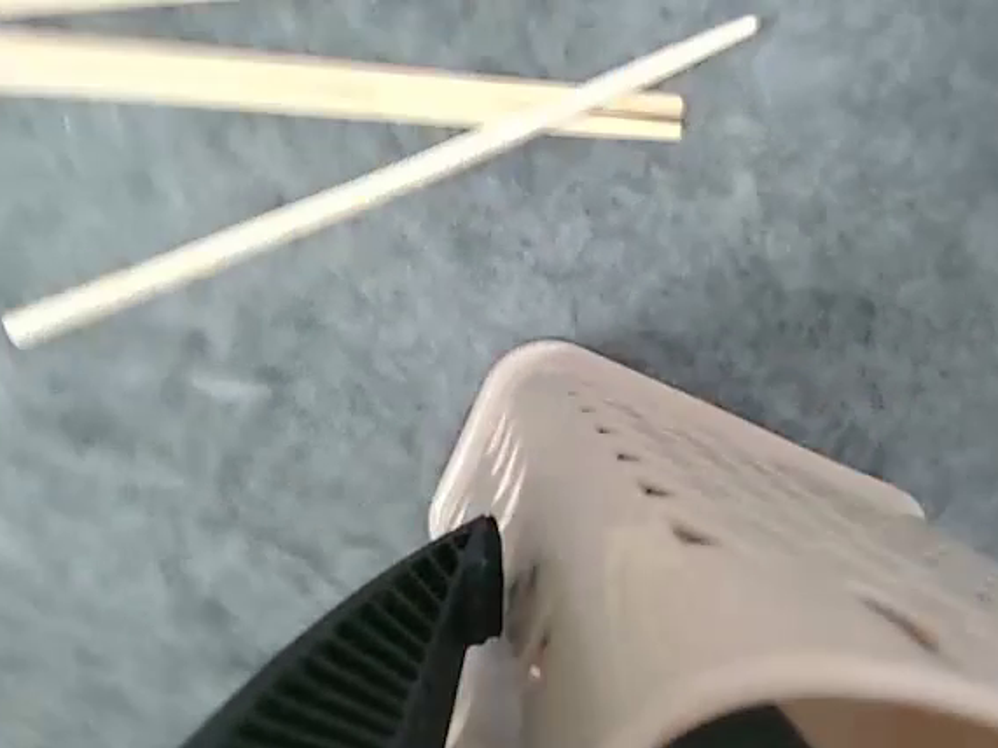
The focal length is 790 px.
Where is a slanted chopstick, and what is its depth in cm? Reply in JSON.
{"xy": [371, 184], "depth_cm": 19.6}
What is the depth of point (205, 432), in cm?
20.6
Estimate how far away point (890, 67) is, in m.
0.207
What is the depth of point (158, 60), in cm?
18.4
